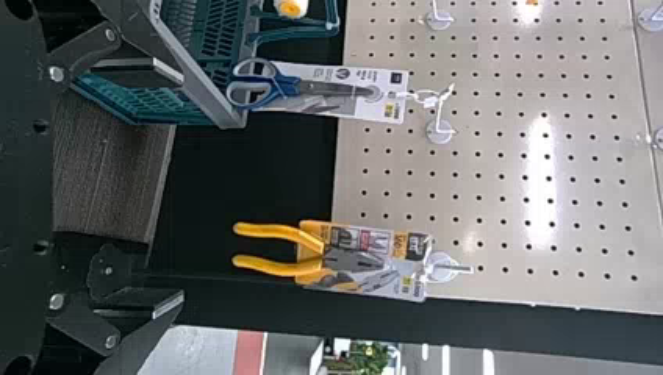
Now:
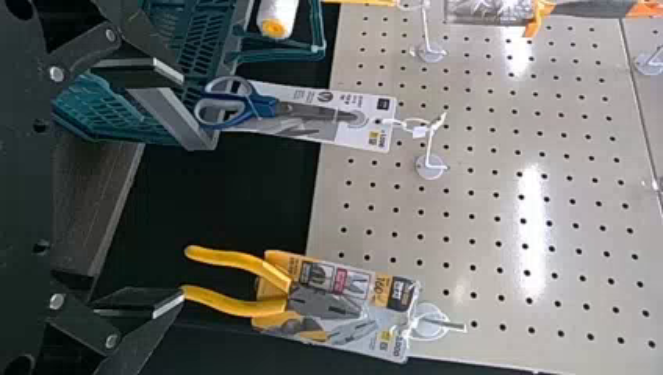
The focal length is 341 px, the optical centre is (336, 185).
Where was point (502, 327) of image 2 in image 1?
[505, 269]
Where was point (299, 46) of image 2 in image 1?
[314, 23]
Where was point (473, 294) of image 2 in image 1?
[479, 243]
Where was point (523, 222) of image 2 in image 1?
[524, 178]
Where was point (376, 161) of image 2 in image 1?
[390, 129]
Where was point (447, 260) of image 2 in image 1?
[457, 214]
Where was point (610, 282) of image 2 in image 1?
[601, 227]
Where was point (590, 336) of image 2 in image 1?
[581, 274]
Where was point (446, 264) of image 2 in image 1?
[455, 219]
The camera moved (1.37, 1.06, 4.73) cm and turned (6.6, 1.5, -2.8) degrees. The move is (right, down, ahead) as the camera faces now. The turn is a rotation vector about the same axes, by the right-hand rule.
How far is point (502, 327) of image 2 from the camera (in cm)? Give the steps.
Match in image 1: (505, 269)
Lens distortion: small
With the camera's turn undone = (505, 269) rotated by (-6.6, -1.5, 2.8) degrees = (495, 319)
Parallax in y = 319 - 327 = -8 px, too small to triangulate
Depth ≈ 35.2 cm
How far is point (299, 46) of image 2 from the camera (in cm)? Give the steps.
Match in image 1: (314, 23)
Lens distortion: small
With the camera's turn undone = (314, 23) rotated by (-6.6, -1.5, 2.8) degrees = (313, 68)
Parallax in y = 68 - 46 = 22 px
Pixels from centre = 68 - 185 = -117 px
Depth = (focal length × move down - pixels from centre × move ahead) / parallax = (341 × 1.06 - (-117) × 4.73) / 22 = (361.46 - (-553.41)) / 22 = 914.87 / 22 = 41.6 cm
